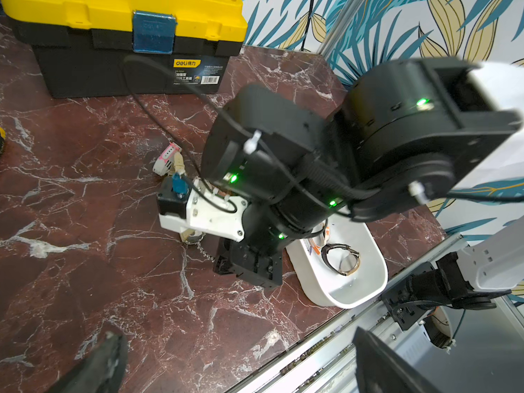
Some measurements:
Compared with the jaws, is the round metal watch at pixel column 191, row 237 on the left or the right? left
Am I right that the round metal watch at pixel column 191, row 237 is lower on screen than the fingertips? no
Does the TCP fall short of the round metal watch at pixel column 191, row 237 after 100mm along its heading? yes
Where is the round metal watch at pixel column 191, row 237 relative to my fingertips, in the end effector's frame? left: 7.8cm, down: 12.6cm, forward: 26.1cm
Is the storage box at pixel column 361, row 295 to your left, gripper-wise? no
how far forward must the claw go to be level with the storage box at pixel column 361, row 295 23.4cm
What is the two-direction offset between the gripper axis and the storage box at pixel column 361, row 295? right: 20.8cm, down: 22.0cm
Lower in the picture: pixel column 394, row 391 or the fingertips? pixel column 394, row 391
